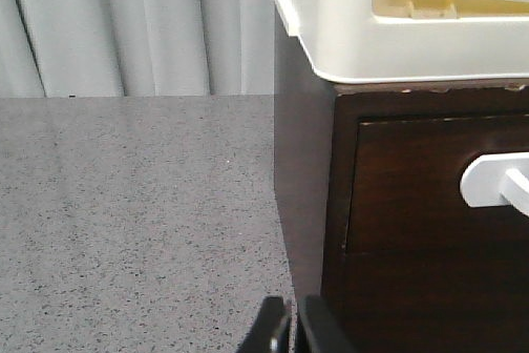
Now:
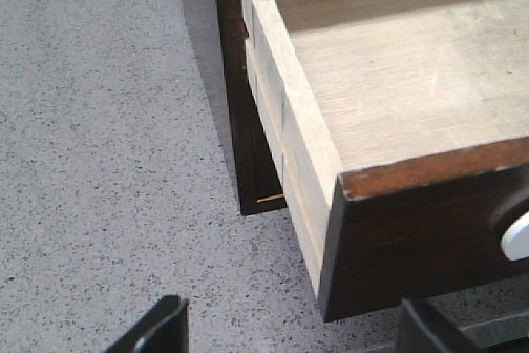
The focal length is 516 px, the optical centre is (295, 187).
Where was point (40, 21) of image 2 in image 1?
[143, 177]
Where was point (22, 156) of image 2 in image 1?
[107, 304]
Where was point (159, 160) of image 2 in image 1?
[236, 322]
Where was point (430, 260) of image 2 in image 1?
moved
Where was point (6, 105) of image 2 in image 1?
[101, 252]
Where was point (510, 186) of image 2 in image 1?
moved
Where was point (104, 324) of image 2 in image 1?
out of view
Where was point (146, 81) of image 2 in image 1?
[231, 240]
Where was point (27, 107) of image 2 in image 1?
[120, 256]
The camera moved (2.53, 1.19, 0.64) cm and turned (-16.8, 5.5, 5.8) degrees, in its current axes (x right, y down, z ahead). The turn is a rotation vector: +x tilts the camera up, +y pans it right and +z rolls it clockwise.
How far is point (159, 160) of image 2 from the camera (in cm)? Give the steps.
Match in image 1: (236, 322)
Lens distortion: small
With the camera's turn undone = (236, 322) rotated by (16.8, -5.5, -5.8) degrees = (194, 176)
Parallax in x = 194 − 159 = 35 px
Pixels from centre = 194 − 295 = -101 px
Depth = (focal length × move right − pixels from centre × move ahead) / parallax = (516 × 2.53 − (-101) × 0.64) / 35 = (1305.48 − (-64.64)) / 35 = 1370.12 / 35 = 39.1 cm
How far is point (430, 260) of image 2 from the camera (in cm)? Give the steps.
Match in image 1: it moved, so can't triangulate
Estimated depth ≈ 16.9 cm
